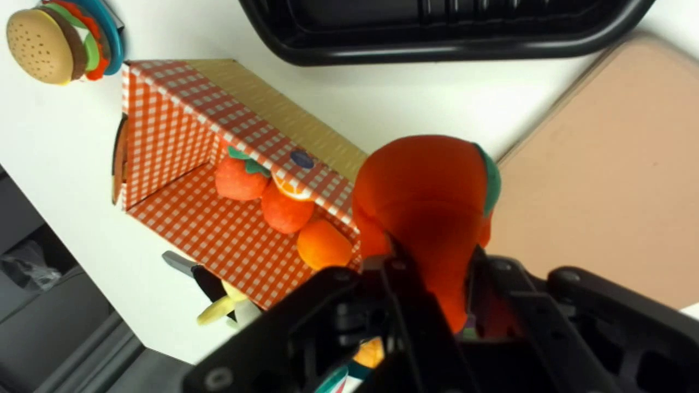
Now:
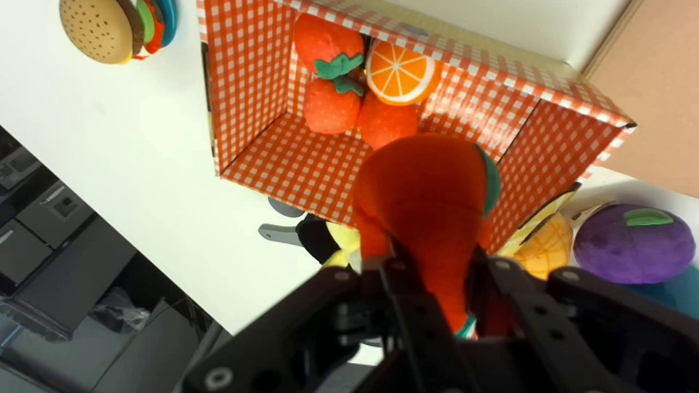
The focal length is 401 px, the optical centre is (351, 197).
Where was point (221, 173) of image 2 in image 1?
[127, 210]
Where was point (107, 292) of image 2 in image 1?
[19, 244]
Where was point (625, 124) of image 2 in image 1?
hidden
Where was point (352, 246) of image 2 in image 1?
[238, 297]
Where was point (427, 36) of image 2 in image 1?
[309, 169]
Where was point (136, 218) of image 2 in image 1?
[55, 201]
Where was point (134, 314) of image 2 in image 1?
[44, 272]
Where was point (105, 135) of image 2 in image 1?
[37, 122]
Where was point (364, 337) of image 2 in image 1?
on the gripper
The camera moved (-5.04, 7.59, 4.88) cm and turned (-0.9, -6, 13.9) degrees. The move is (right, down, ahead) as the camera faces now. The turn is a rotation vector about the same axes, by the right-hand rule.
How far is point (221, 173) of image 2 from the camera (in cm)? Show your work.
Same point in image 1: (127, 210)
Lens distortion: small
With the camera's turn undone = (127, 210) rotated by (0.9, 6, -13.9) degrees = (187, 249)
Disparity in y = 249 - 173 = 76 px
Pixels from centre = 249 - 197 = 52 px
Depth = (focal length × move down - pixels from centre × move ahead) / disparity = (401 × 7.59 - 52 × 4.88) / 76 = (3043.59 - 253.76) / 76 = 2789.83 / 76 = 36.7 cm
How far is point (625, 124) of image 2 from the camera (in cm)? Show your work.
Same point in image 1: hidden, so can't triangulate
Depth ≈ 21.4 cm
